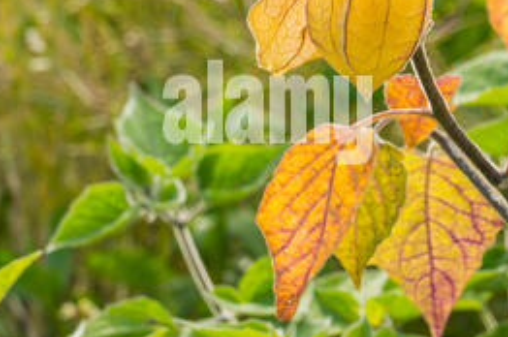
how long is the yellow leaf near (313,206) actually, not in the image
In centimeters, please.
It comes to about 5.4 cm.
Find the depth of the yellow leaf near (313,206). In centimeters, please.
42.3 cm or so.
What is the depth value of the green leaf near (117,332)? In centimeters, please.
It's 56.8 cm away.
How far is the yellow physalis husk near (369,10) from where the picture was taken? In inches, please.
About 15.6 in.
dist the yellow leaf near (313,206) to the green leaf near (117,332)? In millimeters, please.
~168 mm
